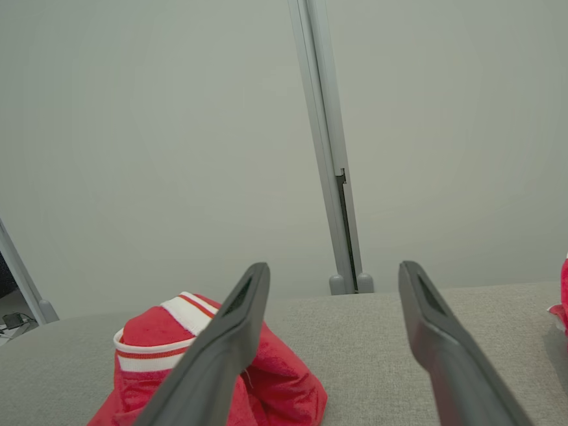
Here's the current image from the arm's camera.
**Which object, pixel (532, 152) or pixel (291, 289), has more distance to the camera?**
Pixel (291, 289)

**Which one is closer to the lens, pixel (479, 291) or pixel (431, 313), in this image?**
Pixel (431, 313)

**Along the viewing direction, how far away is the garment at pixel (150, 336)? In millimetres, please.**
Approximately 224 millimeters

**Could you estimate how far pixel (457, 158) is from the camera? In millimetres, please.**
Approximately 619 millimeters

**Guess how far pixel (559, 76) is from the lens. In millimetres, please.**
Approximately 524 millimeters

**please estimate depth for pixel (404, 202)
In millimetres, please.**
Approximately 678 millimeters

